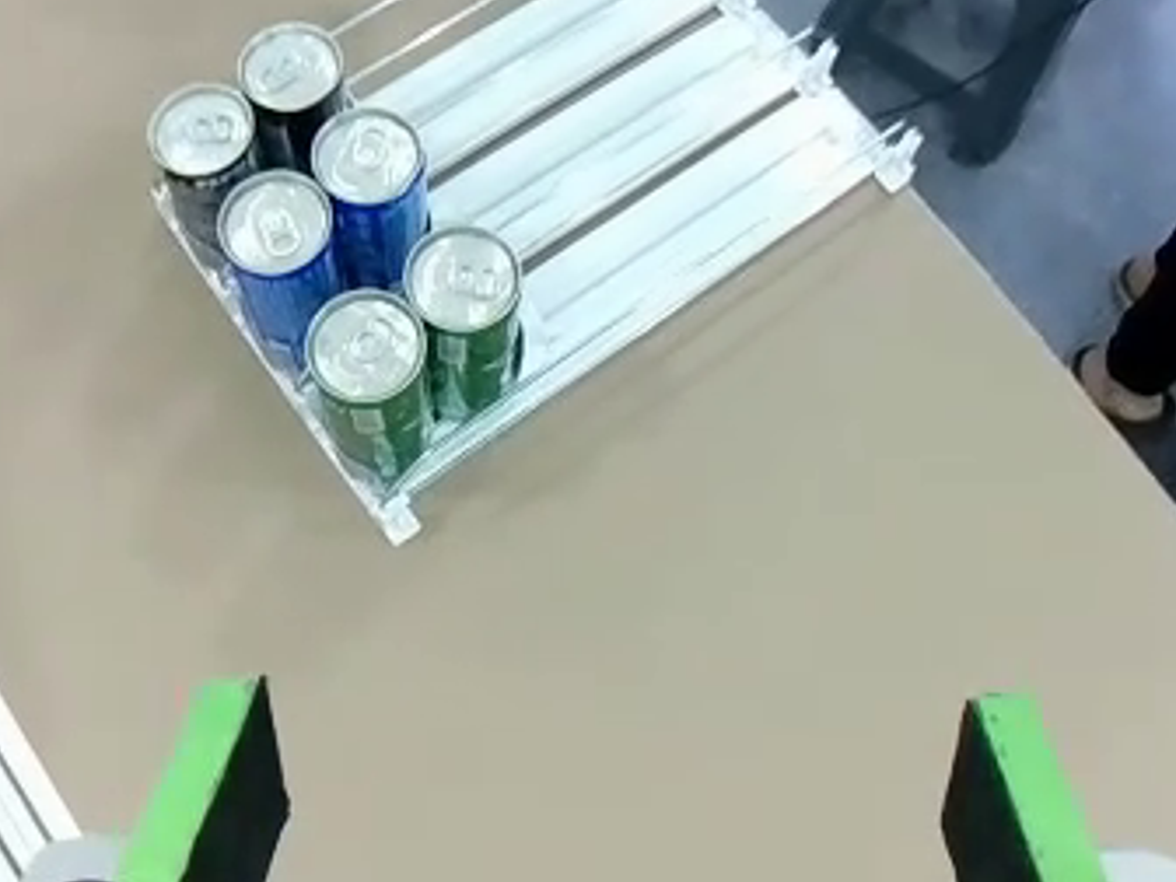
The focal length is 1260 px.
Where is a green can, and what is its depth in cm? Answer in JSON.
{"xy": [467, 281], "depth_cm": 54.9}
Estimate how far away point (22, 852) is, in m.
0.70
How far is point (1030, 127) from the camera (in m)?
1.84
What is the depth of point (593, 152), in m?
0.73
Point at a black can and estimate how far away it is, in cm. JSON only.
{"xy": [295, 64], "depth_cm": 59.9}
